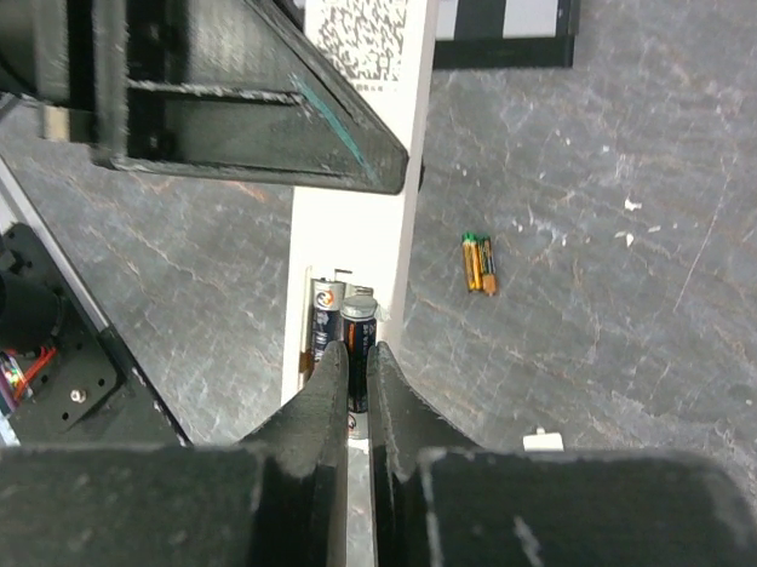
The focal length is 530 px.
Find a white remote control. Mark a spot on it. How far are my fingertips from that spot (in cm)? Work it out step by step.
Where the fingertips would meet: at (359, 351), depth ≈ 15.0 cm
White remote control: at (345, 232), depth ≈ 15.8 cm
Ahead = object depth − fingertip depth = 15.8 − 15.0 = 0.8 cm
Right of the fingertips ≈ -0.4 cm
Down from the fingertips ≈ -3.5 cm
Distance = √(ahead² + right² + down²) = √(0.8² + (-0.4)² + (-3.5)²) = 3.6 cm
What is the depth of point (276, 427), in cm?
8.7
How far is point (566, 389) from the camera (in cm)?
34.1
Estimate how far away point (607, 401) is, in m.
0.333
